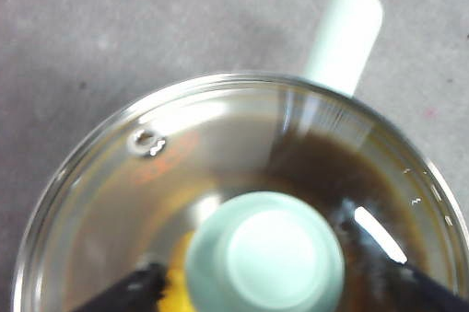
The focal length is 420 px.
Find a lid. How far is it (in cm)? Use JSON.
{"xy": [224, 171], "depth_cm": 16.6}
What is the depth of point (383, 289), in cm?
17.1
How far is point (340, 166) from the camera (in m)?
0.17
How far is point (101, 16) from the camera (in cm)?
33.3
